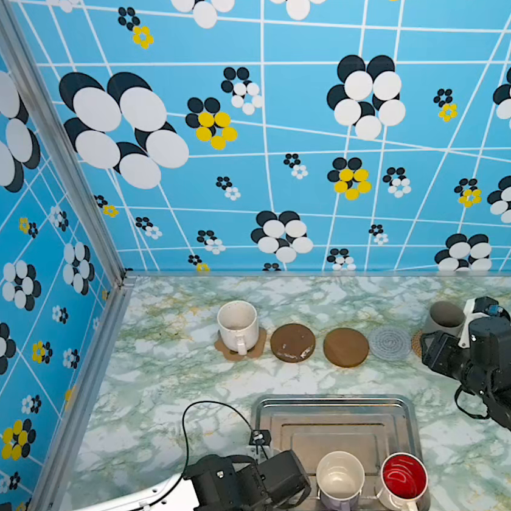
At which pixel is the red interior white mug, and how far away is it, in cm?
(404, 476), 86.0 cm
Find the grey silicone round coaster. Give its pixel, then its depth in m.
(389, 343), 1.076 m
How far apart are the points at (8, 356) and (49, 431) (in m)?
0.247
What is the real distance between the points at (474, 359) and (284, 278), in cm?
67.2
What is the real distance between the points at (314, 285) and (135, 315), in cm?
46.9
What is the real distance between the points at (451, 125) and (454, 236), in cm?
31.5
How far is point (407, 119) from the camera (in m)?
0.946
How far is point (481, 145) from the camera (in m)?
0.983
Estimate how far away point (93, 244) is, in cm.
114.7
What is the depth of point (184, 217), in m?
1.137
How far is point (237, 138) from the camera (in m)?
0.978
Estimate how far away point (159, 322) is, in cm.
113.3
